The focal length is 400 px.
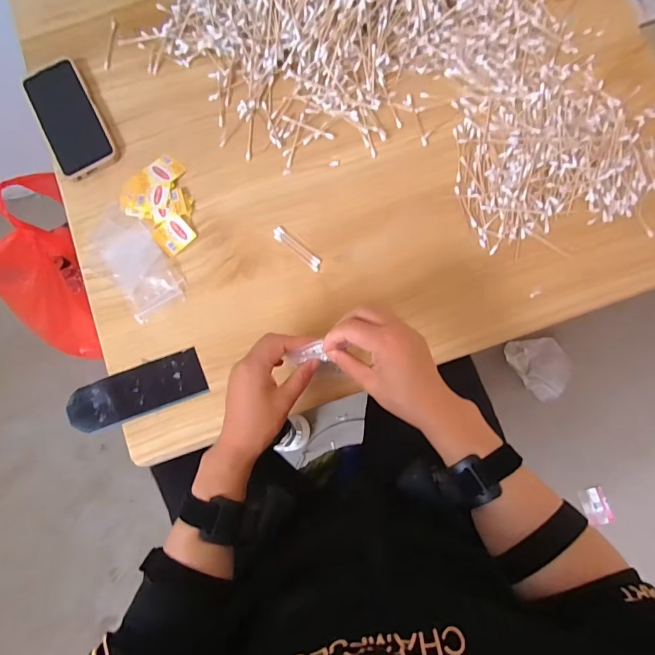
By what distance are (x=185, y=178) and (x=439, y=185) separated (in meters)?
0.327

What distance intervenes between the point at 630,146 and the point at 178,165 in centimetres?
56.4

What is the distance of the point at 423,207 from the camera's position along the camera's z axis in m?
0.520

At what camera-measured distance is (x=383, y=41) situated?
0.538 metres

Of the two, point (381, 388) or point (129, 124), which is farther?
point (129, 124)

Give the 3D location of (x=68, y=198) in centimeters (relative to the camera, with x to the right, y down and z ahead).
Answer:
(-34.7, -17.1, 53.5)

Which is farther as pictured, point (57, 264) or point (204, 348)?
point (57, 264)

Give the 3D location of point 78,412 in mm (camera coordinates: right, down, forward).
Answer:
(-302, 104, 470)

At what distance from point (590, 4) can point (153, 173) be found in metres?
0.610

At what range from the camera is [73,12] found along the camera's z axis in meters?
0.604

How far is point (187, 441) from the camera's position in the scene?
460 millimetres

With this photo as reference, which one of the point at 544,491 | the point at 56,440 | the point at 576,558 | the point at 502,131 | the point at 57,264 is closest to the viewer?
the point at 576,558

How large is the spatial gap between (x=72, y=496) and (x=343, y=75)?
1.104m

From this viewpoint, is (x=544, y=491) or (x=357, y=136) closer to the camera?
(x=544, y=491)

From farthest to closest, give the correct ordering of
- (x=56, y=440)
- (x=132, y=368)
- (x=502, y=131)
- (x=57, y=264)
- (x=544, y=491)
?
(x=56, y=440), (x=57, y=264), (x=502, y=131), (x=132, y=368), (x=544, y=491)

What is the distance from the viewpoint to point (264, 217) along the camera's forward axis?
51.7cm

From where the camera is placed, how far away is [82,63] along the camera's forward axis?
0.566 m

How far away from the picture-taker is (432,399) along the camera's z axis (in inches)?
13.35

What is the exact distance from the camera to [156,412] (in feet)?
1.547

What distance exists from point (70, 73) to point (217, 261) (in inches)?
13.55

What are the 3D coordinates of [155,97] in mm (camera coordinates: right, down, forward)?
(-235, -312, 560)

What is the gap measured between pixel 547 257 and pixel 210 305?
41.3cm

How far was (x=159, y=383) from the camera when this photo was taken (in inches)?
18.86
